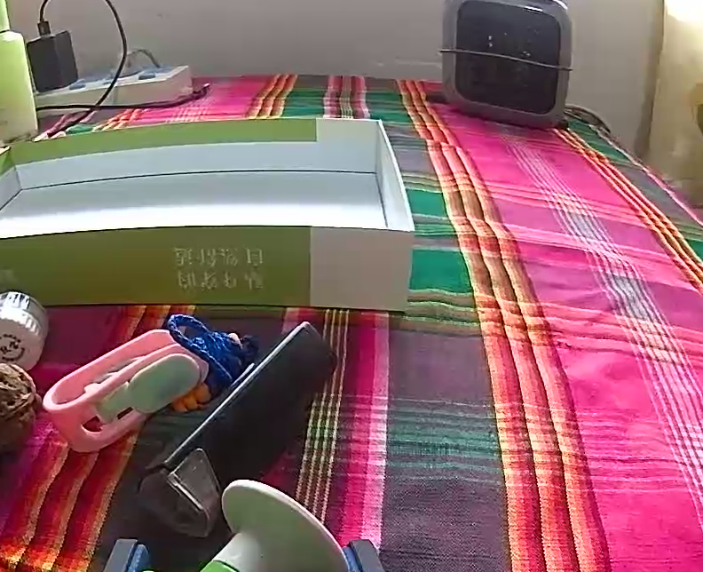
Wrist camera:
proximity winner pixel <640, 540> vs pixel <578, 438>: Pixel <640, 540>
pixel <193, 141> depth (from camera): 0.317 metres
distance from camera to pixel <383, 60>: 0.680 metres
sensor-to-pixel <213, 525> distance: 0.125 metres
farther of pixel <513, 196> and pixel <528, 547>: Pixel <513, 196>
distance pixel <383, 60> to pixel <193, 141>: 0.442 metres
